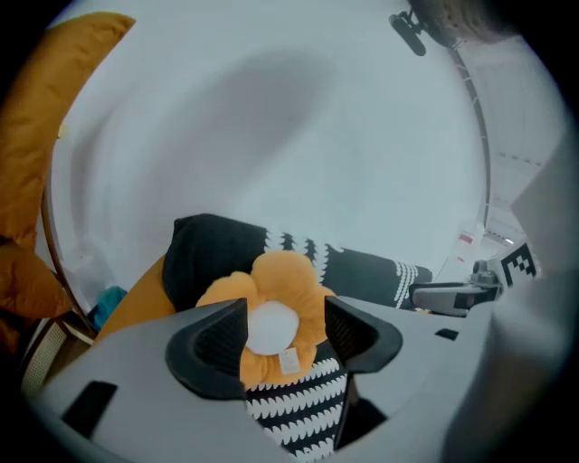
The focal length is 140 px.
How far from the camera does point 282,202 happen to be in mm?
313

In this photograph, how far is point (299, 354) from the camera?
22.9 cm

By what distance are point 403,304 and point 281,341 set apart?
743mm

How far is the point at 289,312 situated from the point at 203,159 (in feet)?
1.156

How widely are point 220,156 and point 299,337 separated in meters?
0.408

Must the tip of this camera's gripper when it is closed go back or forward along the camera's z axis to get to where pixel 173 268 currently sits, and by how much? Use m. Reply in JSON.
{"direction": "forward", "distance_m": 0.087}

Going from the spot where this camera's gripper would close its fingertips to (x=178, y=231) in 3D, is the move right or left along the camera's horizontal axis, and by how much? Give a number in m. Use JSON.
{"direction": "left", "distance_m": 0.216}

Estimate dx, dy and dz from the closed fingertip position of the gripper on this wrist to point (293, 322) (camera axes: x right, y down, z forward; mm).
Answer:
(9, 125, 133)

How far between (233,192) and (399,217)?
0.585 meters

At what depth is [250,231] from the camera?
0.288m

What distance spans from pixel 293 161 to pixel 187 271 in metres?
0.312

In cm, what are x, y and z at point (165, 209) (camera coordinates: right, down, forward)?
(-26.6, -5.2, 24.4)

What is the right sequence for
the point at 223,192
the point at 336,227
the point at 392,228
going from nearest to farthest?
the point at 223,192
the point at 336,227
the point at 392,228

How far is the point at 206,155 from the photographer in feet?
0.772

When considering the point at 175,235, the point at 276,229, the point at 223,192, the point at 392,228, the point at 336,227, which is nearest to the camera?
the point at 175,235

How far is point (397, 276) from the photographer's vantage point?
49.2 centimetres

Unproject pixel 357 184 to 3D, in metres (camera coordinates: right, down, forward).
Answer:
(0.206, -0.135, 0.348)

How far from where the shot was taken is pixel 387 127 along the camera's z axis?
30.6 centimetres

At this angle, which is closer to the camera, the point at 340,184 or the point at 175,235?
the point at 175,235

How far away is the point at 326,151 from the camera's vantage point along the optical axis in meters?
0.295

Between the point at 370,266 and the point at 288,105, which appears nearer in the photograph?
the point at 288,105

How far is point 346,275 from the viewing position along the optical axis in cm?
37.6

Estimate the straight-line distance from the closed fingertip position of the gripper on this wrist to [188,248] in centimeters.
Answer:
21.6

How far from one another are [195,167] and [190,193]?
0.055 metres

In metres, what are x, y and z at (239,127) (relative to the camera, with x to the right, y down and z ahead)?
(-0.093, -0.215, 0.233)

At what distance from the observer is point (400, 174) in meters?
0.379

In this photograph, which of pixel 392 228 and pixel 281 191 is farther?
pixel 392 228
